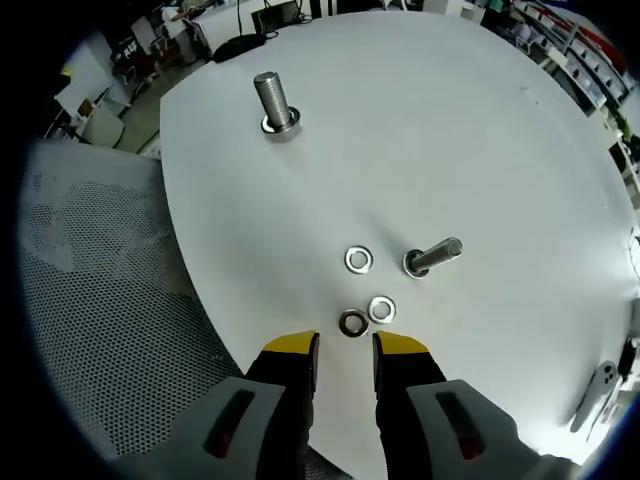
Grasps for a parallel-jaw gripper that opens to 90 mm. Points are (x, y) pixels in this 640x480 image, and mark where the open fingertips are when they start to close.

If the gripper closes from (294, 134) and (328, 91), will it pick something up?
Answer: No

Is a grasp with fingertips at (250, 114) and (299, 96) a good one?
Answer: Yes

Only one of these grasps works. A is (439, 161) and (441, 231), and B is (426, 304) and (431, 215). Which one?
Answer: B

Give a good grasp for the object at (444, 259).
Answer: [[420, 222], [441, 295]]

